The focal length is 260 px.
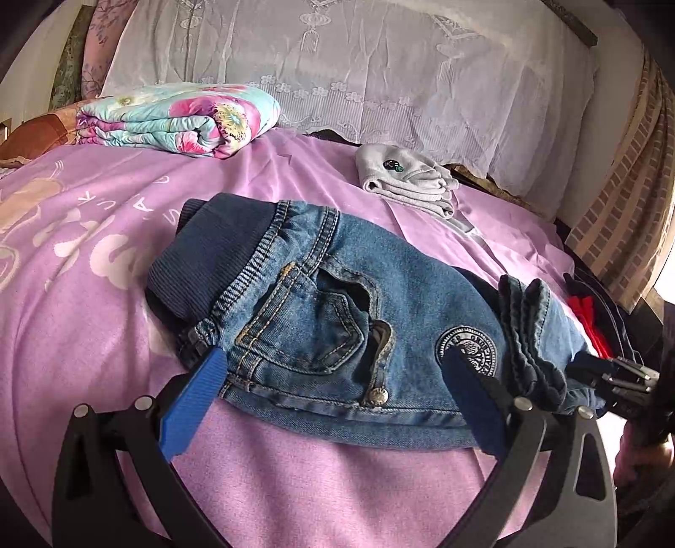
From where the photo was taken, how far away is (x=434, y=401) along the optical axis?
4.95 inches

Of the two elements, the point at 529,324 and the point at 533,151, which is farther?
the point at 533,151

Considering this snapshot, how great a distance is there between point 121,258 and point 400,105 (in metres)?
0.847

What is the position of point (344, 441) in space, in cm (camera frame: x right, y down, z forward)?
(0.5, 8.2, 11.1)

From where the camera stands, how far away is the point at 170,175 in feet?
0.794

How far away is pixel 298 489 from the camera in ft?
0.288

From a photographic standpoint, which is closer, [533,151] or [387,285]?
[387,285]

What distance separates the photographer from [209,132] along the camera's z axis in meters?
0.365

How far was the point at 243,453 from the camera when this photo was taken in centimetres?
9.4

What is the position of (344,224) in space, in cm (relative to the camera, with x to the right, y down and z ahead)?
(0.7, -3.6, 17.3)

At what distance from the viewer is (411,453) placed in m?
0.112

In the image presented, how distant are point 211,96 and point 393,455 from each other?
1.958 feet

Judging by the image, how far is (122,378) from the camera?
0.087 m

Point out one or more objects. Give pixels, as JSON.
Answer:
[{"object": "purple bedsheet", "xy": [106, 236]}]

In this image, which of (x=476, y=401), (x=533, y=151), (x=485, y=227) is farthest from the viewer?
(x=533, y=151)

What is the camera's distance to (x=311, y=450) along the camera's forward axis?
0.348 feet

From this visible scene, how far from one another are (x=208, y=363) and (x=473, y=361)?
0.531 feet

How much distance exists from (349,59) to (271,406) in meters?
0.910
